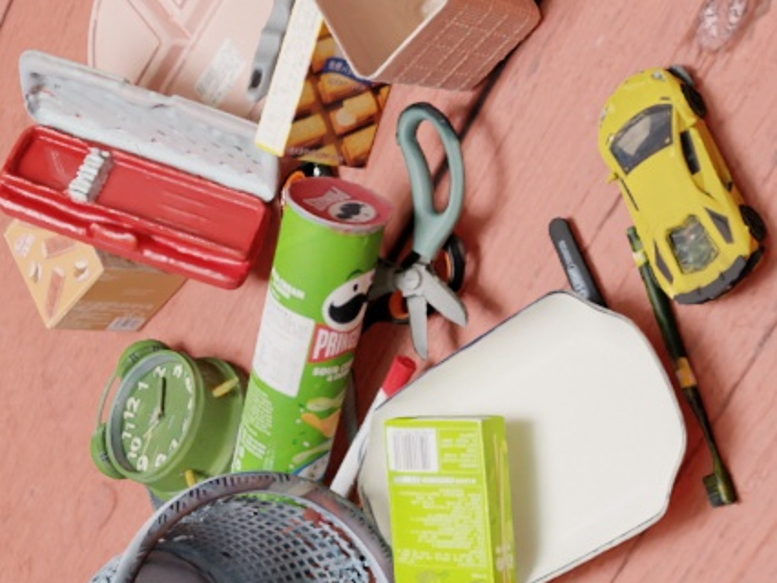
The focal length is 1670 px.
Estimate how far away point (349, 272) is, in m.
1.183
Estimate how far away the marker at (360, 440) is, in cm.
117.8
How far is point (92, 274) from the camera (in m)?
1.264
